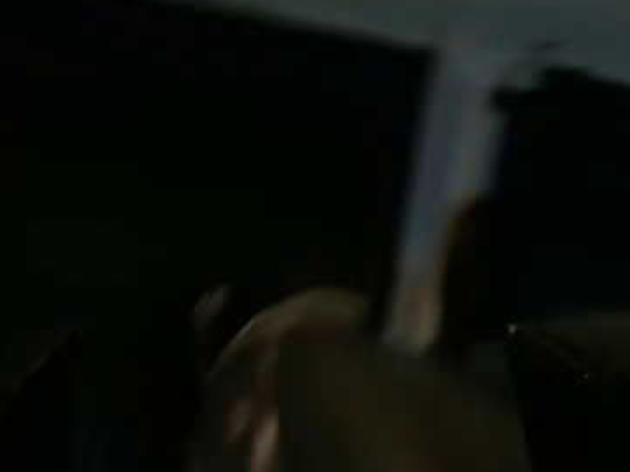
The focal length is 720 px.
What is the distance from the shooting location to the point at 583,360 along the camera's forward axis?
96mm

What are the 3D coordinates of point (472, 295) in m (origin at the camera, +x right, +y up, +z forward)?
(0.145, -0.055, 0.673)

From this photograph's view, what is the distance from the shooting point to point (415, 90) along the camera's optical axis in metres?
0.650

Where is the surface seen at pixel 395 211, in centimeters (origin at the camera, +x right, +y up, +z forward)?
(7.0, 2.2, 64.4)

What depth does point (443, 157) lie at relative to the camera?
66.0cm

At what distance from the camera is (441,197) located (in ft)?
2.164

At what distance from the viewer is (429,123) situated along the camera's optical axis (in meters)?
0.655

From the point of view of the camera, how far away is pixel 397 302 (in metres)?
0.648

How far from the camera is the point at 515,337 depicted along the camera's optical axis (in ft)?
0.363

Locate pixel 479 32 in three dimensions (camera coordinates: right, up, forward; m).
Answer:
(0.151, 0.188, 0.684)

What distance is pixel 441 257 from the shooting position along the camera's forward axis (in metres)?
0.661

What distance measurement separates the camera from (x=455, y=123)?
0.665 metres
